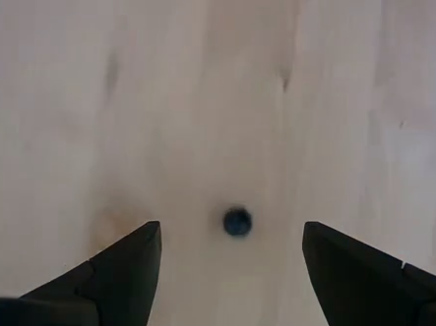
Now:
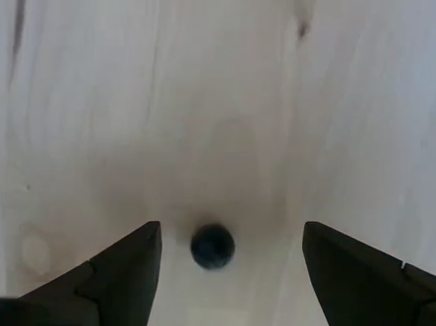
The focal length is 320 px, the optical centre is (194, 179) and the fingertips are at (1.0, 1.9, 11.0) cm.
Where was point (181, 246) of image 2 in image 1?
[214, 220]
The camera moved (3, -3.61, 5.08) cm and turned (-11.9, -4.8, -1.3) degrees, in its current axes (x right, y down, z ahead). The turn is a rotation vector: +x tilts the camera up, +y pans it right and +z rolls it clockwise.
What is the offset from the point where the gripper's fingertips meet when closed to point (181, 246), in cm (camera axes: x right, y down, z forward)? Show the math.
Match in image 1: (214, 220)
Lens distortion: small
Corrected for the turn = (214, 220) rotated by (11.9, 4.8, 1.3) degrees = (241, 154)
Disparity in y = 154 - 246 = -92 px
Pixels from centre = 154 - 179 = -25 px
Depth = (focal length × move down - pixels from centre × move ahead) / disparity = (320 × (-3.61) - (-25) × 5.08) / (-92) = (-1155.2 - (-127)) / (-92) = -1028.2 / (-92) = 11.2 cm
Right of the camera = (x - centre x) × depth / focal length = (181 - 194) × 11.2 / 320 = -0.5 cm
Down from the camera = (y - centre y) × depth / focal length = (246 - 179) × 11.2 / 320 = 2.3 cm
Offset = (right, down, depth) - fingertips = (-0.5, 2.3, 11.2) - (1.0, 1.9, 11.0) = (-1.5, 0.4, 0.2) cm
Between the fingers? yes
